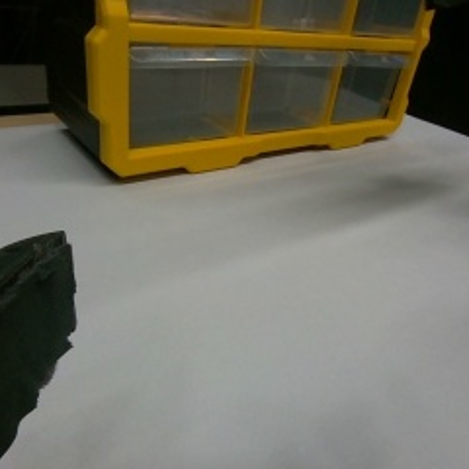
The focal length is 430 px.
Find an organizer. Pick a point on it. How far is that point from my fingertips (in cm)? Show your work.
Where the fingertips would meet: pixel (276, 262), depth ≈ 11.4 cm
Organizer: pixel (198, 83), depth ≈ 35.6 cm
Ahead = object depth − fingertip depth = 35.6 − 11.4 = 24.2 cm
Right of the fingertips ≈ -4.5 cm
Down from the fingertips ≈ -13.5 cm
Distance = √(ahead² + right² + down²) = √(24.2² + (-4.5)² + (-13.5)²) = 28.1 cm
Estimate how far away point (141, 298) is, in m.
0.237
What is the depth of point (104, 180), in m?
0.348
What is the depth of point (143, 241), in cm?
28.4
